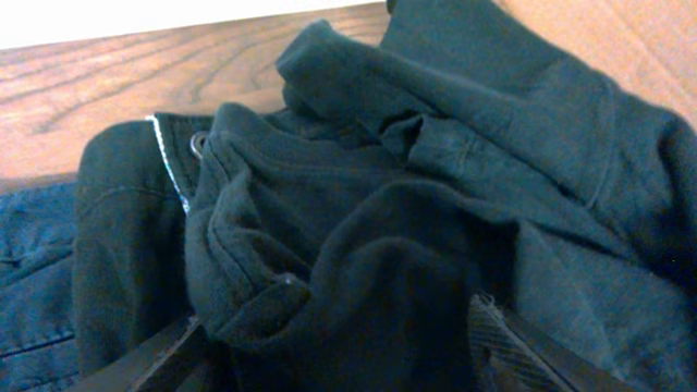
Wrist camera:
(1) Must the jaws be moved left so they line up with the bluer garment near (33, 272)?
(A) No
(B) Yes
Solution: B
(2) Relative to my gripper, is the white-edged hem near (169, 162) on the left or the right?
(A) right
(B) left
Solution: B
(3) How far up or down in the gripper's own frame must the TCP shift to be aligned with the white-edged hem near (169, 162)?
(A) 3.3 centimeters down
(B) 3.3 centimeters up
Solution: B
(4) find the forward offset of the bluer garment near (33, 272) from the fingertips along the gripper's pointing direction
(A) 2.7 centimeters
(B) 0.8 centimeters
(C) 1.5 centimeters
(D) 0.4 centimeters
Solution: A
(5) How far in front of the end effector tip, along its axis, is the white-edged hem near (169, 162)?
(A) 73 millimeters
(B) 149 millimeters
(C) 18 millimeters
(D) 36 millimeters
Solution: D
